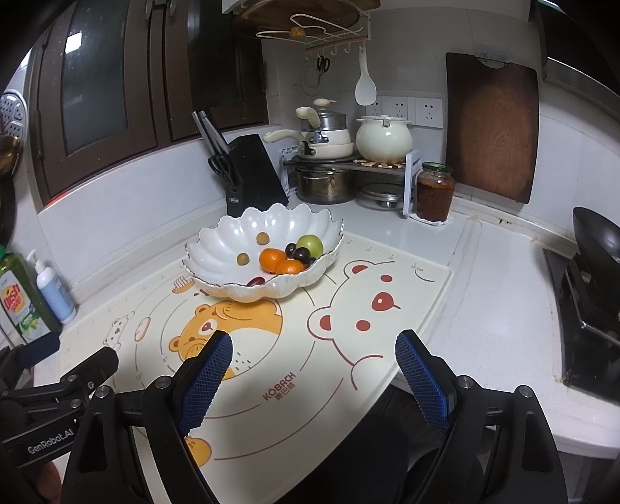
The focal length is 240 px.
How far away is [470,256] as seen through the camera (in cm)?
42.1

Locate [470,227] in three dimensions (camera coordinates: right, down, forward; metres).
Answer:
(0.416, -0.103, 0.529)

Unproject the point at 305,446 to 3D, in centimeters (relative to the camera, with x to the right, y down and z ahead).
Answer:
(-0.8, 17.1, 18.2)

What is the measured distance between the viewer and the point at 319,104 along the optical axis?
0.588 m

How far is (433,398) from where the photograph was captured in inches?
2.68

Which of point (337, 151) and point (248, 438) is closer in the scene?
point (248, 438)

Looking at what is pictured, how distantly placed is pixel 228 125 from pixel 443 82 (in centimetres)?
66.1

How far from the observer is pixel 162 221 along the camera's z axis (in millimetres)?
523

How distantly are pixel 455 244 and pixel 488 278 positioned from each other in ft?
0.427

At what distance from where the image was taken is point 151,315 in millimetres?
343

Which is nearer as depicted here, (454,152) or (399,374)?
(399,374)

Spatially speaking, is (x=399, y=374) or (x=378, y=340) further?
(x=378, y=340)

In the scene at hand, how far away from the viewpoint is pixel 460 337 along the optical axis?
0.881 ft

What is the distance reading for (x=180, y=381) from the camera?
71 millimetres

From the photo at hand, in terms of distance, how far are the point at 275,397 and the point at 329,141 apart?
0.624 meters

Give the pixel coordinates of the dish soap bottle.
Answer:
(18, 306)

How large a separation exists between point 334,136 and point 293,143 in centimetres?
16.4

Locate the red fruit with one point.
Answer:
(256, 281)

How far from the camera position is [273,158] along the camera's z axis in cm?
66.5
